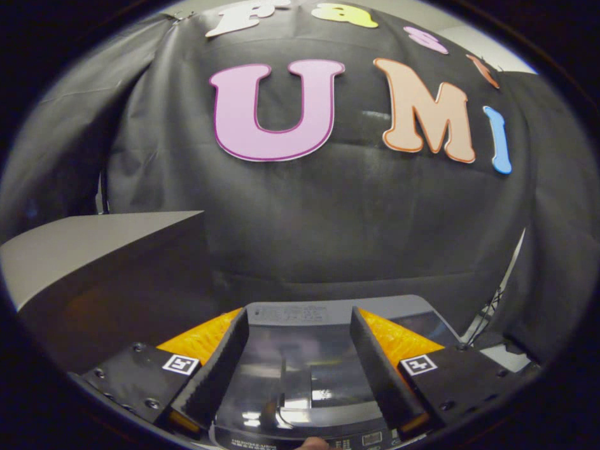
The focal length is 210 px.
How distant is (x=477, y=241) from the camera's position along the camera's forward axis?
45.8cm

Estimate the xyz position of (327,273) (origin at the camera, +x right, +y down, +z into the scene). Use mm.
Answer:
(73, 145, 530)

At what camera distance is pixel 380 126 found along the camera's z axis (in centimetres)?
42.4

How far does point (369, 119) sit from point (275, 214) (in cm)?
35.0

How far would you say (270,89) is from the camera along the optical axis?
39.7 cm

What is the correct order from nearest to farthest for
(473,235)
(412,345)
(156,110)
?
(412,345), (156,110), (473,235)

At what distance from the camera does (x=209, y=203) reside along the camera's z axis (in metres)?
0.485

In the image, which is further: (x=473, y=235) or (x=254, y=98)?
(x=473, y=235)

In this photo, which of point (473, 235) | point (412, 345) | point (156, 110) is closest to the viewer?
point (412, 345)

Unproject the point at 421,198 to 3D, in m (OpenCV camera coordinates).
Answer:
(0.302, -0.080, 0.455)

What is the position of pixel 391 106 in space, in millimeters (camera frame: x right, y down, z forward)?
(224, -342, 403)

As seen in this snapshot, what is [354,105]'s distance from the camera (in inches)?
16.15

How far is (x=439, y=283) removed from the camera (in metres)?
0.515

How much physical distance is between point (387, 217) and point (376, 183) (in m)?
0.099

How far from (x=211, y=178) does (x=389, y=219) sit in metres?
0.449

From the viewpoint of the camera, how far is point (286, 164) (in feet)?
1.481

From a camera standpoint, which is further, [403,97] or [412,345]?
[403,97]

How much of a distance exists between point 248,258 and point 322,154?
0.347 meters

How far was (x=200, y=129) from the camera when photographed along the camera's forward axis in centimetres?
42.8

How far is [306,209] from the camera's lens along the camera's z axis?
1.570 ft

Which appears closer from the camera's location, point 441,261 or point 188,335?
point 188,335

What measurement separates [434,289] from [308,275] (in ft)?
1.328

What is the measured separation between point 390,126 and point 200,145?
468 mm
